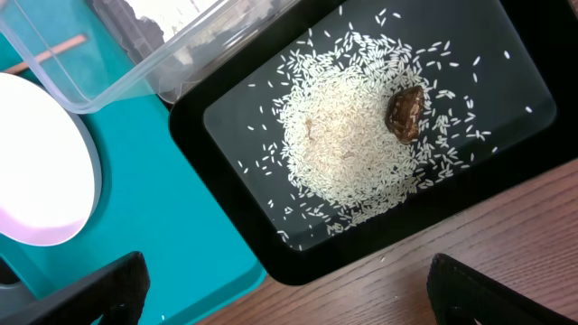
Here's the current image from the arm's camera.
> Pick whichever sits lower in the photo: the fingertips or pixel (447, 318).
pixel (447, 318)
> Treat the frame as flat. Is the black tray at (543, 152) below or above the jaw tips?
above
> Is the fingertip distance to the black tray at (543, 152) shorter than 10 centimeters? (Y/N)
N
